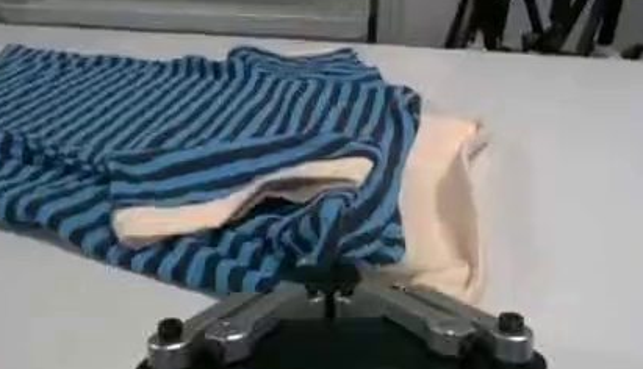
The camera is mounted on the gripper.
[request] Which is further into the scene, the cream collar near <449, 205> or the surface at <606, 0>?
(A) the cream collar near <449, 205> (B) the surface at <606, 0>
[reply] (B)
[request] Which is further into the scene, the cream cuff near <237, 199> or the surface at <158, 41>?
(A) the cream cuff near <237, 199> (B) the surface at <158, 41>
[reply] (B)
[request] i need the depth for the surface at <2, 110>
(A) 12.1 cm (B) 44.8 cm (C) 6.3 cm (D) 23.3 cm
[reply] (B)
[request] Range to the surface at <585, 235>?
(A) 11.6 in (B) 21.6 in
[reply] (A)
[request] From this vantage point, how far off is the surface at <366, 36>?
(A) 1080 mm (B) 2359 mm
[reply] (A)
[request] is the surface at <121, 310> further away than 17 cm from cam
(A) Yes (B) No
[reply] (A)
